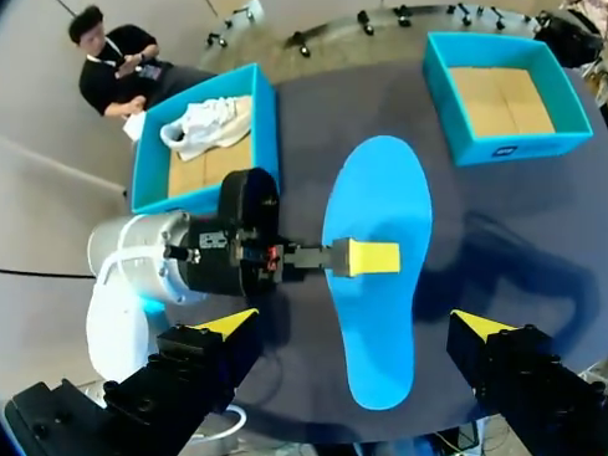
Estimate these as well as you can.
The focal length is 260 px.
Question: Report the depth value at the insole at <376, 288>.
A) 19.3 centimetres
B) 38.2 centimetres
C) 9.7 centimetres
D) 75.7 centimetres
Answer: A

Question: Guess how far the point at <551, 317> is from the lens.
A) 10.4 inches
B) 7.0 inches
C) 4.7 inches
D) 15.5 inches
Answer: D

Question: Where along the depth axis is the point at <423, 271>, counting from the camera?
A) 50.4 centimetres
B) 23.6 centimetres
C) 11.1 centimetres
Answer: A

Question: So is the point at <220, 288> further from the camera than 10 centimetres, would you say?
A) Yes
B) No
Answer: A

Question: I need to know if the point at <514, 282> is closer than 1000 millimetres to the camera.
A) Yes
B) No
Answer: A

